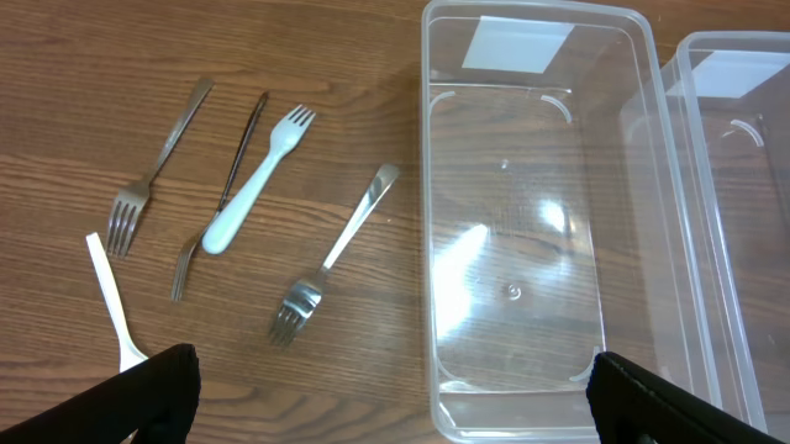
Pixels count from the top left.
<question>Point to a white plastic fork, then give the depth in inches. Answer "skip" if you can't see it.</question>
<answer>(253,179), 14.1 inches</answer>
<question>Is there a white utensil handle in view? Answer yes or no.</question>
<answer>Yes</answer>
